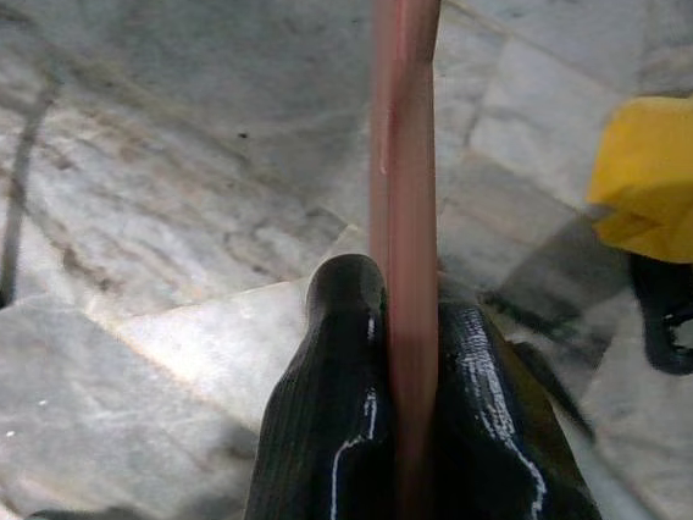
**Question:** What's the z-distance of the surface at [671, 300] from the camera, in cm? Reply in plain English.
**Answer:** In camera coordinates, the surface at [671, 300] has a depth of 62.2cm.

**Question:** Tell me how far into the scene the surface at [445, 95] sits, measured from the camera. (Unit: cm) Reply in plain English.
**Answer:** Along the camera's viewing axis, the surface at [445, 95] is 64.4cm out.

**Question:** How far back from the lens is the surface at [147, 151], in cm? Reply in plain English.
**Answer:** From the viewpoint of this photo, the surface at [147, 151] is 68.6cm away.

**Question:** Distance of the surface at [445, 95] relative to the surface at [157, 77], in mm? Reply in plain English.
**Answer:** The distance from the surface at [157, 77] to the surface at [445, 95] is 397mm.

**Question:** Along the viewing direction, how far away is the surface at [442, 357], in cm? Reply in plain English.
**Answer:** Measured from the camera, the surface at [442, 357] is 6.3cm away.

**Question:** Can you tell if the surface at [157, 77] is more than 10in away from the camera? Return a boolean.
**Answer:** true

